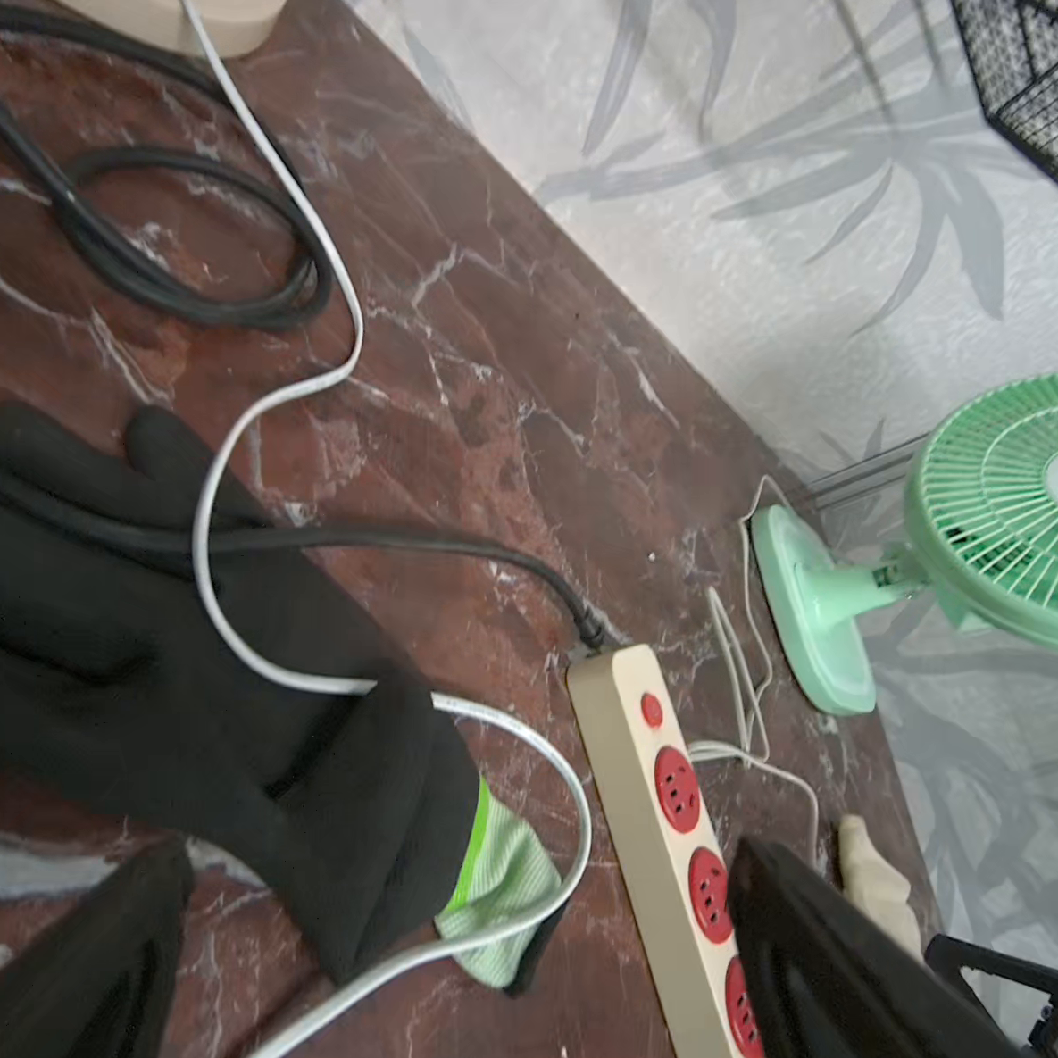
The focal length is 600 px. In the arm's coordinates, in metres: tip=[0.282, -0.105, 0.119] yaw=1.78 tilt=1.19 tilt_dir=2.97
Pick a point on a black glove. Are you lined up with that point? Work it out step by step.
Black glove: at (54, 663)
Where the gripper would land if it went straight down: (185, 903)
Gap right in the image ≈ -0.049 m
Gap up in the image ≈ 0.048 m
Image right, in the arm's axes = (cos(yaw), sin(yaw)) = (cos(1.78), sin(1.78)) = (-0.208, 0.978)
Image up, in the arm's axes = (-sin(yaw), cos(yaw)) = (-0.978, -0.208)
Move = gap right * image right + gap up * image up = -0.049 * (-0.208, 0.978) + 0.048 * (-0.978, -0.208) = (-0.037, -0.058) m
Target = tip + move = (0.282, -0.105) + (-0.037, -0.058) = (0.245, -0.163) m
Length of the move = sqrt((-0.037)^2 + (-0.058)^2) = 0.069 m
Lined up (within 0.02 m)? 0.069 >= 0.02, so no
